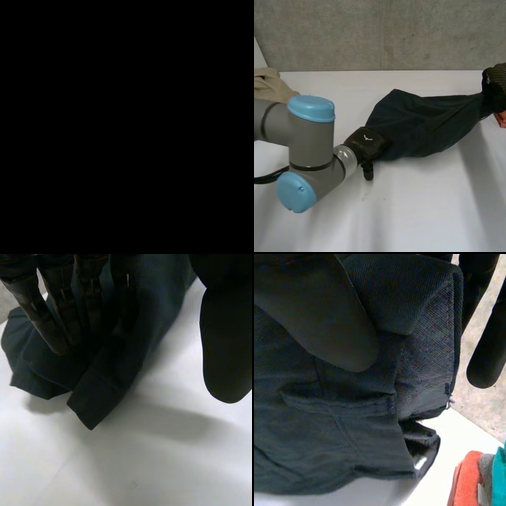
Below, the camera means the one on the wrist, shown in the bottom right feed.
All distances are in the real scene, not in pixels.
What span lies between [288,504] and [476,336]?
1.694 ft

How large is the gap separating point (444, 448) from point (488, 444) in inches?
6.75

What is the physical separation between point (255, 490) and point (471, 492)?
25.5cm

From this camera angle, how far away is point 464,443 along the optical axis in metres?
0.559

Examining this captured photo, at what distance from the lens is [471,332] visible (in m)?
0.620

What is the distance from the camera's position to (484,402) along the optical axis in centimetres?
65.3

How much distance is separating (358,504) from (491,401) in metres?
0.455

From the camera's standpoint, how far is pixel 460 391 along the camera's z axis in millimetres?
668

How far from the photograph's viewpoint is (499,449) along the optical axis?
423mm

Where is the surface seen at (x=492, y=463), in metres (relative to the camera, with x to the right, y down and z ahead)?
(0.163, 0.121, 0.381)

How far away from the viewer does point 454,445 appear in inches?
20.94

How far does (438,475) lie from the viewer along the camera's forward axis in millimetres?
426

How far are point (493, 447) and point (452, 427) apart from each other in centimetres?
11.4

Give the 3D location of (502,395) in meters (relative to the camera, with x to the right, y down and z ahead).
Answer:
(0.294, 0.037, 0.634)

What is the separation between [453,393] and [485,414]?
0.096m

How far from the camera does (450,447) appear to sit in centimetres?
51.7

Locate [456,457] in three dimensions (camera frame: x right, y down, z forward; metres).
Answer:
(0.142, 0.144, 0.497)

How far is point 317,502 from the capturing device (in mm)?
294
